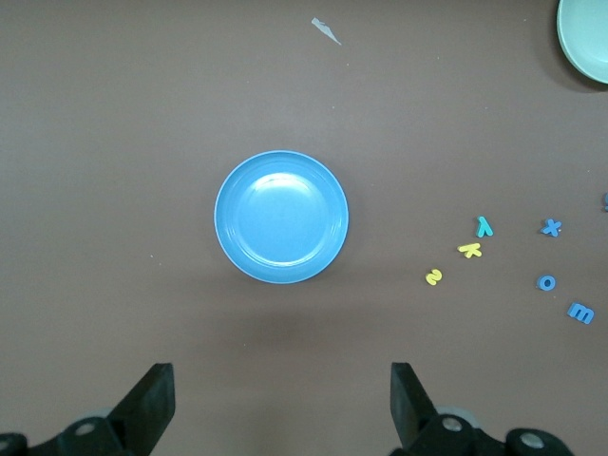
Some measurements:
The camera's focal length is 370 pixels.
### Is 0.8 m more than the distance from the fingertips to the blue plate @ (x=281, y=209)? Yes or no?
yes

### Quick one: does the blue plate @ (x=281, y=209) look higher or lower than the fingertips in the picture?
higher

